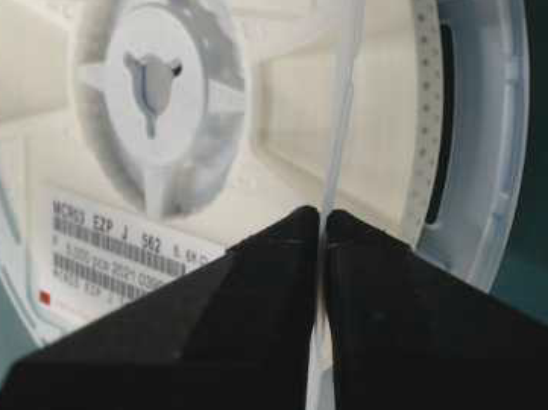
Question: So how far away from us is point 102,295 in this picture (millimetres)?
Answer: 226 millimetres

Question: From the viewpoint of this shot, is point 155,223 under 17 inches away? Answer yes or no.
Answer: yes

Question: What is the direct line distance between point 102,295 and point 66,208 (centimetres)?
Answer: 2.2 centimetres

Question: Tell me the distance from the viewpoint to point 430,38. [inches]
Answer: 6.7 inches

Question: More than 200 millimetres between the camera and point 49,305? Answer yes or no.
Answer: yes

